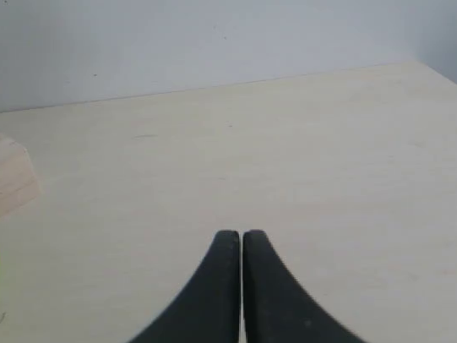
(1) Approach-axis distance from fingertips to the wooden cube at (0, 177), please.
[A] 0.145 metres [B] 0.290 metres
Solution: B
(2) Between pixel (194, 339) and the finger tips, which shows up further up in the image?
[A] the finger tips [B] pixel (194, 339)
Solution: A
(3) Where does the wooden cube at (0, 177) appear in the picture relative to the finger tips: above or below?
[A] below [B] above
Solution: B
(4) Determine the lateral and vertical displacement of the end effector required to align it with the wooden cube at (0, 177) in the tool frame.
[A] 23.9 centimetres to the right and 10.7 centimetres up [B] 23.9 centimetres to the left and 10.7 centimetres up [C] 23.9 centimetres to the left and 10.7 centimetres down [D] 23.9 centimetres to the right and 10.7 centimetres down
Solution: C
